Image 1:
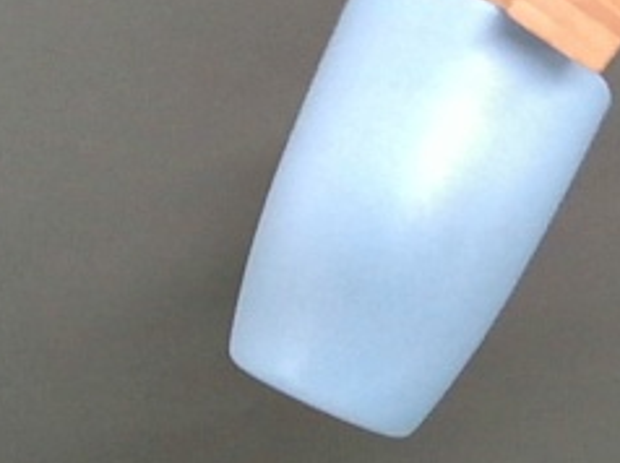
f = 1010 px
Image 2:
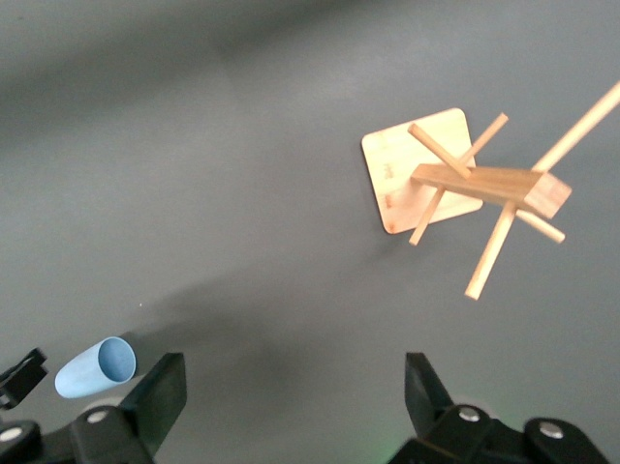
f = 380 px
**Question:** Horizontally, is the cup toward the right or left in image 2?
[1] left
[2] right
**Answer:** 1

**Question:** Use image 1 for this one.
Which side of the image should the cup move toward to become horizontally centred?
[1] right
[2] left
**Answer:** 2

